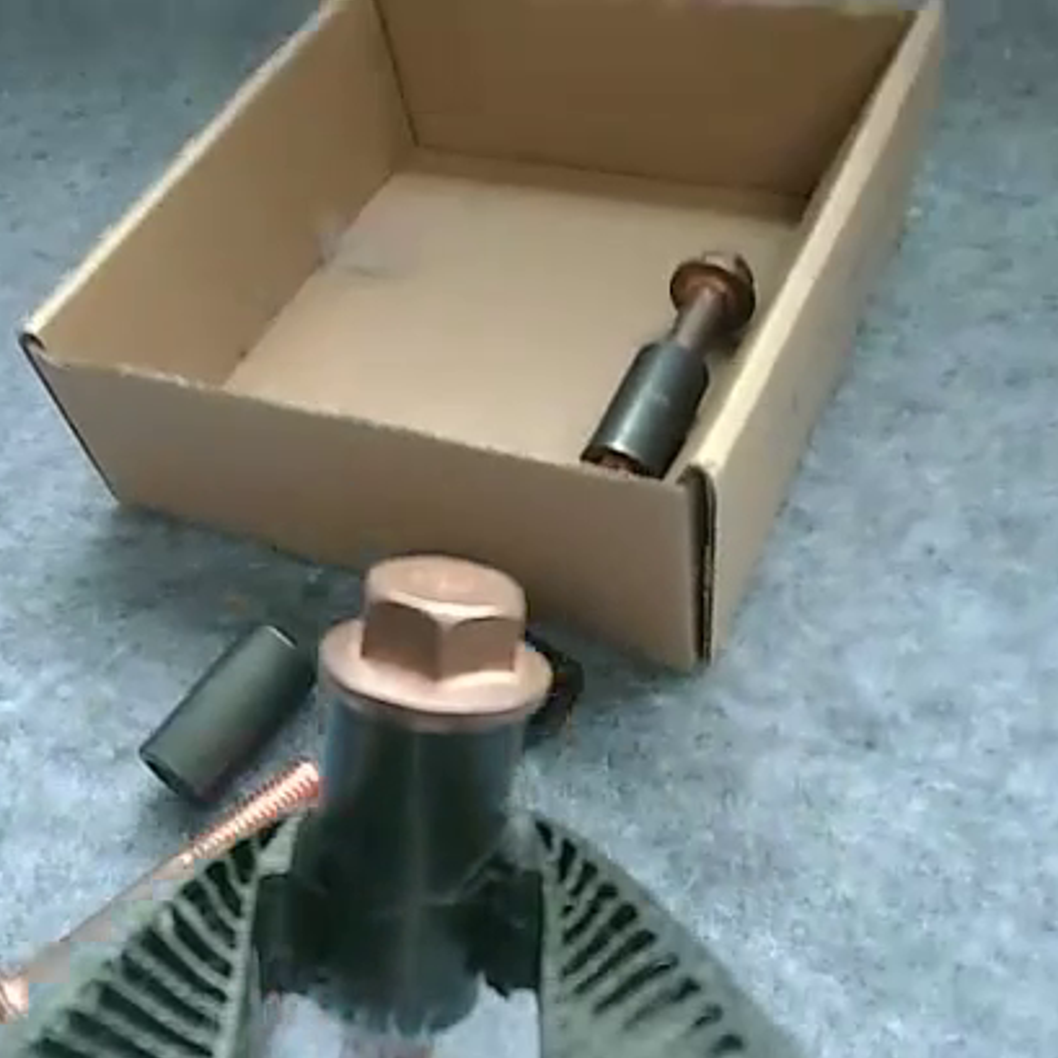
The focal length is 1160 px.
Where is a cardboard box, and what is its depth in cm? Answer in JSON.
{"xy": [368, 485], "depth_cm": 22.4}
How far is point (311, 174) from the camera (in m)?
0.31
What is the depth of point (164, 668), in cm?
25.0
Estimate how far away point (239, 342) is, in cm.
30.2
